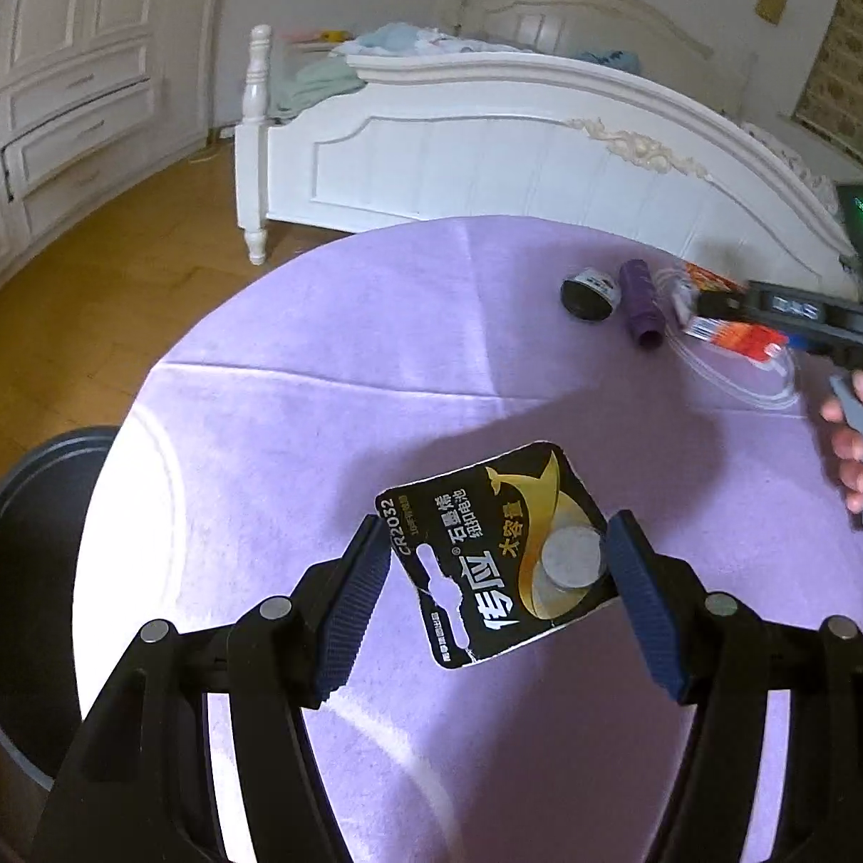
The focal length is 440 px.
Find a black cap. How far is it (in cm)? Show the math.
Position in the image: (588, 293)
Endpoints: (563, 282), (615, 308)
Apparent size = sqrt((615 - 563)^2 + (308 - 282)^2) = 58 px
Real size ≈ 3.9 cm
Depth = focal length * real size / apparent size = 440 * 3.9 / 58 = 29.6 cm
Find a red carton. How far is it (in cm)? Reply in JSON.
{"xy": [730, 336], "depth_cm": 29.5}
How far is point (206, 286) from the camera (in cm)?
101.1
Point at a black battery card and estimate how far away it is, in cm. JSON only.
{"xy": [495, 550], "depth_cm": 12.6}
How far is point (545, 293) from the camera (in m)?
0.283
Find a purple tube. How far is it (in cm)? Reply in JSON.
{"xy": [641, 308], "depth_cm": 27.6}
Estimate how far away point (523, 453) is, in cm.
14.7
